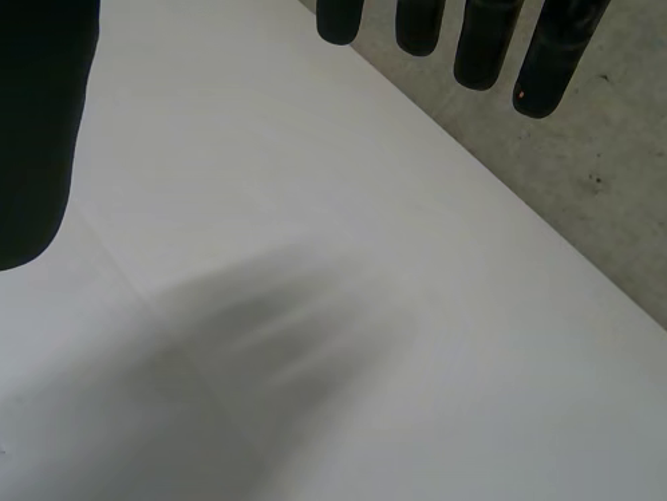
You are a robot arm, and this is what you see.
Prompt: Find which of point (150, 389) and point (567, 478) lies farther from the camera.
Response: point (567, 478)

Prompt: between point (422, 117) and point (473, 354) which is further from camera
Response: point (422, 117)

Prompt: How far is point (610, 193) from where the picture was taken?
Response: about 61.7 cm

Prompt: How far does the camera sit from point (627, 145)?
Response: about 59.4 cm

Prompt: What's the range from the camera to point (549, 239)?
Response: about 61.9 cm

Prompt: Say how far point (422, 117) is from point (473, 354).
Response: about 41.0 cm

